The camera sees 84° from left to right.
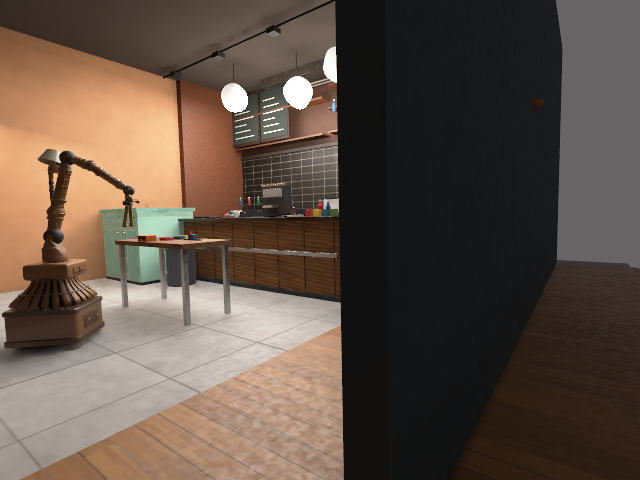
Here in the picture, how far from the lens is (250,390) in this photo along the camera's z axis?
2193 mm

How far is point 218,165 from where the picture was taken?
826.8 centimetres

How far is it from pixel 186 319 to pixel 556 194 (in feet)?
20.988

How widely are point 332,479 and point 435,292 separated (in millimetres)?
887

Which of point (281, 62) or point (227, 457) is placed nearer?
point (227, 457)

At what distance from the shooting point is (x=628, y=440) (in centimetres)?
164.5

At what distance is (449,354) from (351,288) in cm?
65.5

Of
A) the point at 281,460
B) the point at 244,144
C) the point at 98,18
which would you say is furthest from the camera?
the point at 244,144

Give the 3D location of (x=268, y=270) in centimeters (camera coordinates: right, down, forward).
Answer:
(-73.6, 43.6, 508.4)

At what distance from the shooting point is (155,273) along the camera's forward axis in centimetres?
587.3

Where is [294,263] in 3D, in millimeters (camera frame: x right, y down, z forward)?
(-343, 316, 4780)

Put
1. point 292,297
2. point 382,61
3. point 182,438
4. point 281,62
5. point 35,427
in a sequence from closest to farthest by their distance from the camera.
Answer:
1. point 382,61
2. point 182,438
3. point 35,427
4. point 292,297
5. point 281,62

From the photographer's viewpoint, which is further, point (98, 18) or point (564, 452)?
point (98, 18)

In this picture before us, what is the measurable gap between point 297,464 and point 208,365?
4.191 feet

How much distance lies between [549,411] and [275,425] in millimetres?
1452

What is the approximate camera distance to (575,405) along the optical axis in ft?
6.386

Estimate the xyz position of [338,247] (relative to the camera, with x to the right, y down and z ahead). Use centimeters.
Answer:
(22.5, 9.1, 433.7)

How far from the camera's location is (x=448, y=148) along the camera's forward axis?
1.320m

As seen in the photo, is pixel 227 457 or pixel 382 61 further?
pixel 227 457

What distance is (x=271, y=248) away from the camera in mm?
5017

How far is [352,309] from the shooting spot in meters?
1.008

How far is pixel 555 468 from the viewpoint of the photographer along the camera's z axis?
4.850 feet

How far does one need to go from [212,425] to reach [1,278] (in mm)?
5512
